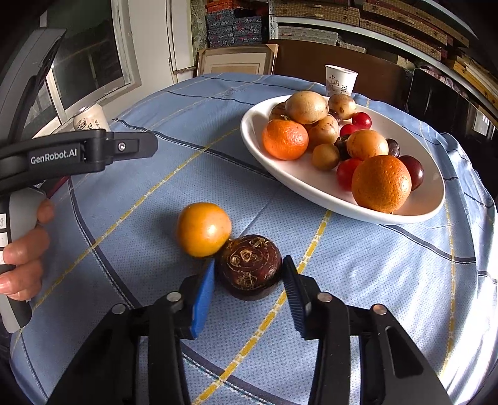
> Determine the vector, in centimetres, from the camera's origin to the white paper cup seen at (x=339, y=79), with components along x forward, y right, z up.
(28.9, 18.1, 26.9)
